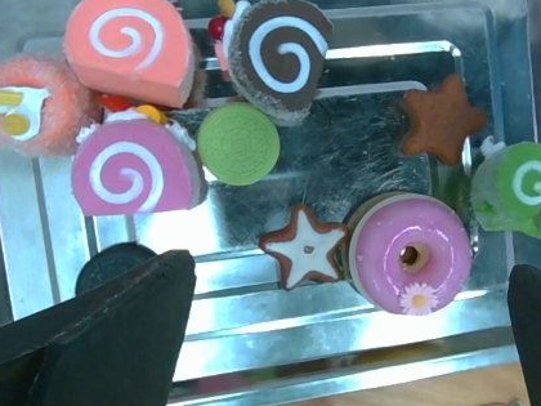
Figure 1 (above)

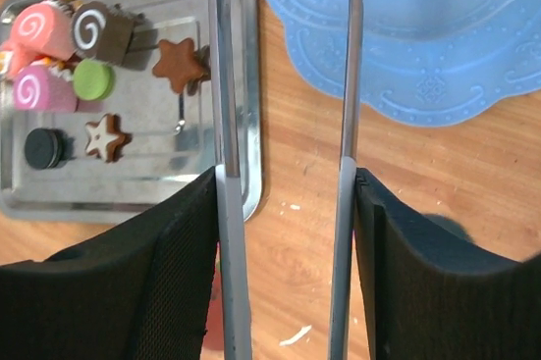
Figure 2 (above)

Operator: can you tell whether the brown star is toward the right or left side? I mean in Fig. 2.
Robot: left
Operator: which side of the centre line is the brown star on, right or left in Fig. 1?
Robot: right
